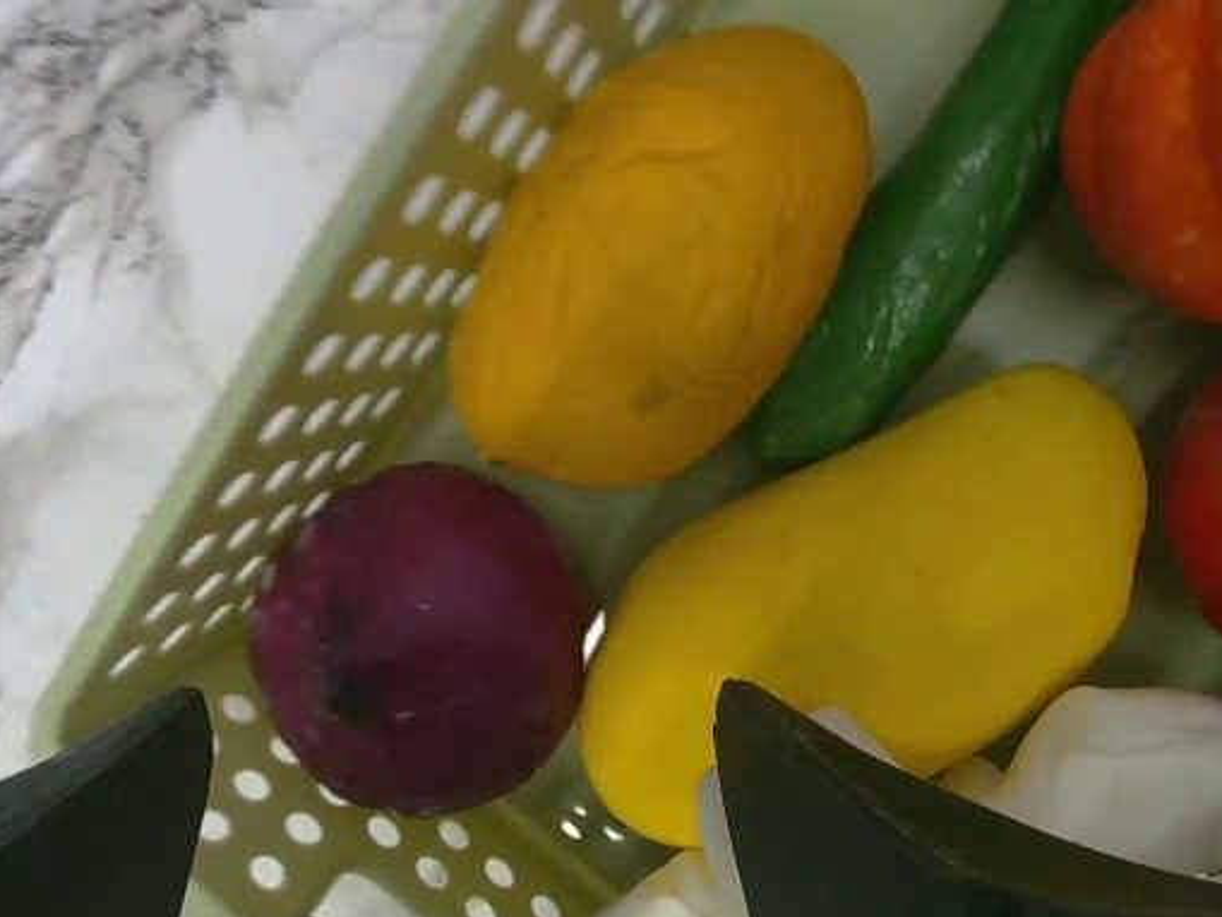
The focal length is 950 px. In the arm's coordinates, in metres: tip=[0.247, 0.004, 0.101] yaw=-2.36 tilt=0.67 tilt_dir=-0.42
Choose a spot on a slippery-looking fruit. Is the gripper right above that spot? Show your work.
Slippery-looking fruit: at (414, 637)
Going straight down, the gripper lands at: (518, 636)
Offset right in the picture ≈ -0.018 m
Offset up in the picture ≈ 0.000 m
Picture right, in the arm's axes = (cos(yaw), sin(yaw)) = (cos(-2.36), sin(-2.36)) = (-0.710, -0.704)
Picture up, in the arm's axes = (-sin(yaw), cos(yaw)) = (0.704, -0.710)
Move = offset right × picture right + offset up × picture up = -0.018 × (-0.710, -0.704) + 0.000 × (0.704, -0.710) = (0.013, 0.013) m
Target = tip + move = (0.247, 0.004) + (0.013, 0.013) = (0.260, 0.017) m
Distance to move = √(0.013² + 0.013²) = 0.018 m
Lined up (within 0.02 m)? 0.018 < 0.02, so yes
